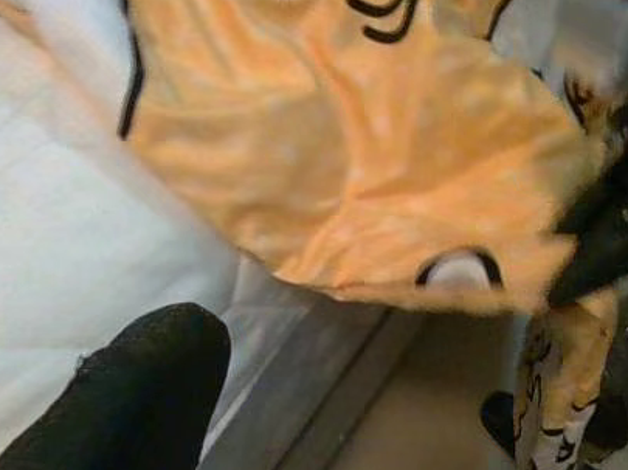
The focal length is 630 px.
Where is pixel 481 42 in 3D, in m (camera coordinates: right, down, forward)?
(0.094, -0.106, 0.358)

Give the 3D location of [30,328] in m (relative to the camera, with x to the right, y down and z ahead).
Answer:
(-0.129, 0.043, 0.302)

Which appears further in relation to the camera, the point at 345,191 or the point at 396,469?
the point at 396,469

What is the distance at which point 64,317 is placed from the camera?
306 mm

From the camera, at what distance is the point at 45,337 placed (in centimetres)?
30.2

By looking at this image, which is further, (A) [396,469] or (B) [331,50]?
(A) [396,469]

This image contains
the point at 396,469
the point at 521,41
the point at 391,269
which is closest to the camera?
the point at 391,269

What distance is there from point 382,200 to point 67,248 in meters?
0.16

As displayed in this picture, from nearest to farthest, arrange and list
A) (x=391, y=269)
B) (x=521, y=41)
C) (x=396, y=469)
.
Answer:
(x=391, y=269) → (x=521, y=41) → (x=396, y=469)

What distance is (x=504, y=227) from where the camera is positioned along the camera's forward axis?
12.76 inches

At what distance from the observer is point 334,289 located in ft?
1.10

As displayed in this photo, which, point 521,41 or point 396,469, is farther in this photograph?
point 396,469

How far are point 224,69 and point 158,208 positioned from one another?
80 mm

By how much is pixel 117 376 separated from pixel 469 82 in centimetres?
30.1

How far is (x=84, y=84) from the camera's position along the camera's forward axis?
33.0cm

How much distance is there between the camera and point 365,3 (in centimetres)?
35.2

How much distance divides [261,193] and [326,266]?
0.05 m

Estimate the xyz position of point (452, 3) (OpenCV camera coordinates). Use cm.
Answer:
(7.8, -12.9, 36.5)

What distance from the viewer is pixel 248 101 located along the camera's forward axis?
335mm

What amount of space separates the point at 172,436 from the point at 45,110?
30.3 centimetres

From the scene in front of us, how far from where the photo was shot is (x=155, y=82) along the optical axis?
32.4 centimetres

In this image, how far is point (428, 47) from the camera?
1.125 ft

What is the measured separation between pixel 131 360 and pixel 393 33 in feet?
0.99
